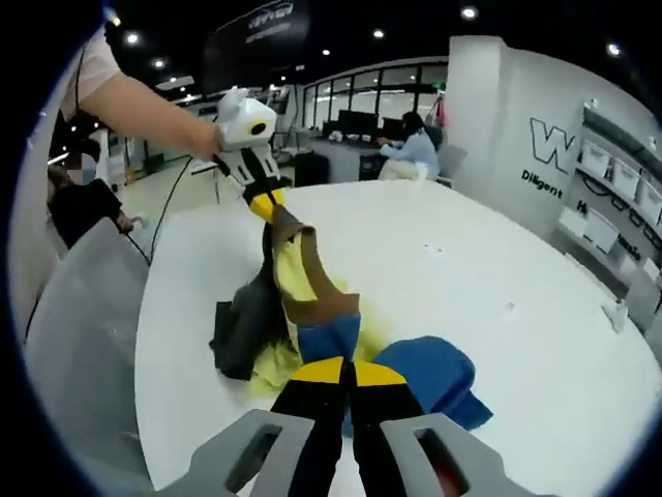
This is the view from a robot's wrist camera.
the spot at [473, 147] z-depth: 1.87 m.
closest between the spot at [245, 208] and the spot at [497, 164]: The spot at [245, 208].
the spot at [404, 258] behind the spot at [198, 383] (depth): 0.24 m.
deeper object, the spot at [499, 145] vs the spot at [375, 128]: The spot at [375, 128].
